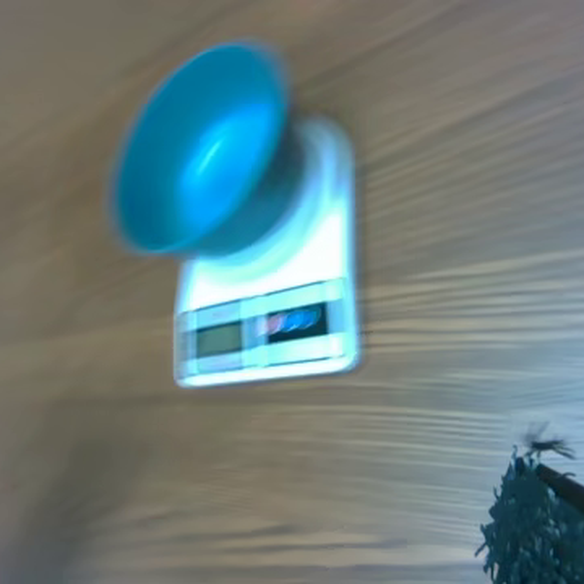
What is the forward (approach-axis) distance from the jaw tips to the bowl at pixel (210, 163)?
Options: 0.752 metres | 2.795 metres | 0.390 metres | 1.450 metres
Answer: 0.390 metres
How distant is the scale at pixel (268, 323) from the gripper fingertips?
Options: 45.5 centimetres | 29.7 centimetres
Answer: 29.7 centimetres
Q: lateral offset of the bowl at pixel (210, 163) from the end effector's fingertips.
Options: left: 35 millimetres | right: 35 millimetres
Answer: left: 35 millimetres
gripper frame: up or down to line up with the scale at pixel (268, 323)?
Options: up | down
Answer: down
